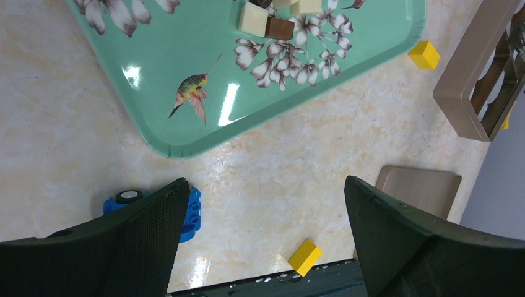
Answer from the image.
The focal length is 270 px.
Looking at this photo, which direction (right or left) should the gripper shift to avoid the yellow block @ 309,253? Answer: Left
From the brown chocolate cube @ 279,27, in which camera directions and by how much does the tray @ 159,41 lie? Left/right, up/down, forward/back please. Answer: Left: 4.5 inches; down: 1.3 inches; back: 1.6 inches
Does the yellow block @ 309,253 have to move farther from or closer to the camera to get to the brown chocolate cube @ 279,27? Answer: Closer
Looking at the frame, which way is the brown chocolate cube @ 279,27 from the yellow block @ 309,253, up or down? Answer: Up
